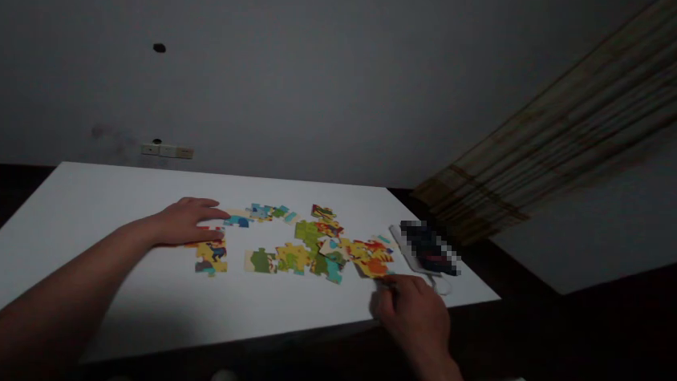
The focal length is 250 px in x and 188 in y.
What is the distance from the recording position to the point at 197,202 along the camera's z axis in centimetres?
43.4

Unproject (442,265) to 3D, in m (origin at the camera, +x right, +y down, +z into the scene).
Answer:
(0.203, 0.205, 0.599)

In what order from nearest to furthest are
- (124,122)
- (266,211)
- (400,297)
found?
(400,297)
(266,211)
(124,122)

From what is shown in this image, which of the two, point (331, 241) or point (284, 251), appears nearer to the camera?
point (284, 251)

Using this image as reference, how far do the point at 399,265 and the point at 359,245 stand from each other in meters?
0.094

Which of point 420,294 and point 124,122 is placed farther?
point 124,122

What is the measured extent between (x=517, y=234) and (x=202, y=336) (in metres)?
2.056

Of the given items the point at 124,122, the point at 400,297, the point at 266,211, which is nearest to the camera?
the point at 400,297

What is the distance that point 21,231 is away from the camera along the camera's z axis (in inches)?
10.55

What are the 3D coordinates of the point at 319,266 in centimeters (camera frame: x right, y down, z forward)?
(-3.8, 18.7, 47.8)

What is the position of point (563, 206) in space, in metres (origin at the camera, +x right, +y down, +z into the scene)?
(1.201, 0.108, 1.778)

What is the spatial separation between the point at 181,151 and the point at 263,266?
3.540ft

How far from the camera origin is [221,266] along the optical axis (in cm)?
38.0

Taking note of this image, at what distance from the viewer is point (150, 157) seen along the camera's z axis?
1.085 meters

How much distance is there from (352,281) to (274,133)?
1.190 metres

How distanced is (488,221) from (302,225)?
184.9 cm

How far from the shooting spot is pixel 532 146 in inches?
75.18

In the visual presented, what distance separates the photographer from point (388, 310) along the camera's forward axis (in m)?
0.427

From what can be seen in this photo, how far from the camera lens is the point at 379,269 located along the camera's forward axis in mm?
543

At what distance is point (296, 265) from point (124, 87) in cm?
118.1

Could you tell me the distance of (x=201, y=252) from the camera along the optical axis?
0.382 metres

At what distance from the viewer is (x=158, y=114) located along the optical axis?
962 mm
